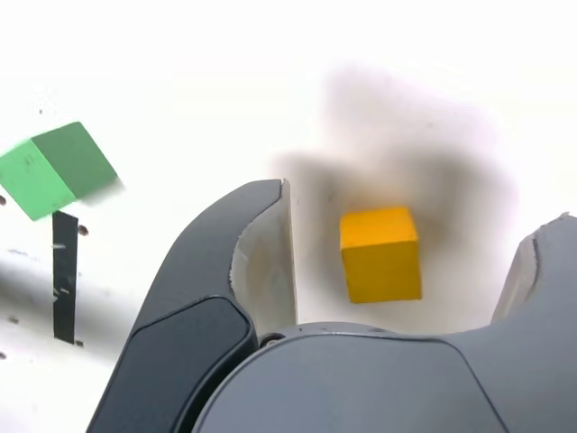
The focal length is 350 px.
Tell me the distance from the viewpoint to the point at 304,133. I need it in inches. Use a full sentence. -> The depth of the point at 304,133 is 8.0in.
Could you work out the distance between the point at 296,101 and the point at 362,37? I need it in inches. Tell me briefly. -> Straight-line distance, the point at 296,101 to the point at 362,37: 1.8in.
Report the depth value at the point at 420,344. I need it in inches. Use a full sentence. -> The scene depth at the point at 420,344 is 2.3in.
